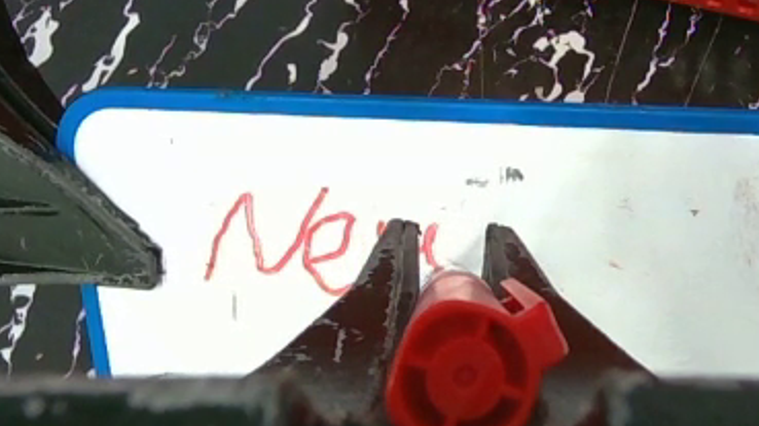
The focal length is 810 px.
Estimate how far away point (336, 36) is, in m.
0.423
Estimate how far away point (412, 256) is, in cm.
12.8
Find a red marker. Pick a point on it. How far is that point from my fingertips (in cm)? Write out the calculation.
Where the fingertips would meet: at (459, 249), depth ~ 14.9 cm
Red marker: at (472, 357), depth ~ 7.5 cm
Ahead = object depth - fingertip depth = 7.5 - 14.9 = -7.4 cm
Right of the fingertips ~ 0.2 cm
Down from the fingertips ~ 0.0 cm
Straight-line distance = sqrt(ahead**2 + right**2 + down**2) = sqrt((-7.4)**2 + 0.2**2 + 0.0**2) = 7.4 cm
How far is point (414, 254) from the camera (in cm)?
13.0
